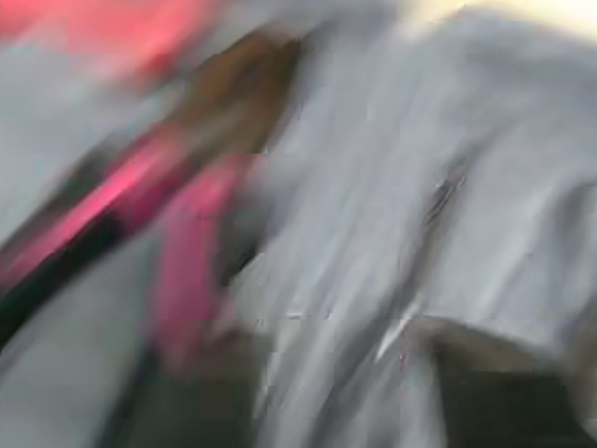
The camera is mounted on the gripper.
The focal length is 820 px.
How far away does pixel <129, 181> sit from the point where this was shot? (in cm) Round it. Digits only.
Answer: 19
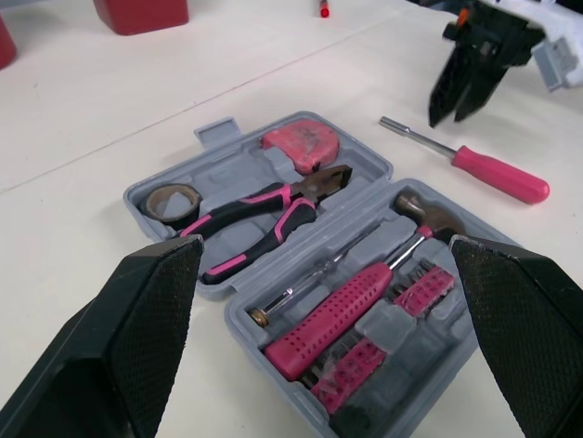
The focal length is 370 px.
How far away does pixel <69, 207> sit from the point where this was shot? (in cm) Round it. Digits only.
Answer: 29
